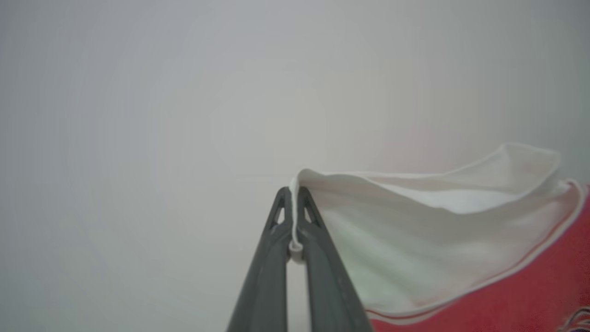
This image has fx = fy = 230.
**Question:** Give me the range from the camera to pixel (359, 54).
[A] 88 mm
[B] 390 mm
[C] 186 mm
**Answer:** B

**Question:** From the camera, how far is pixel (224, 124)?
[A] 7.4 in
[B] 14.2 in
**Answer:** B

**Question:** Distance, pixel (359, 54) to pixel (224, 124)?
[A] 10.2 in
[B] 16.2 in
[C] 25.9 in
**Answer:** A

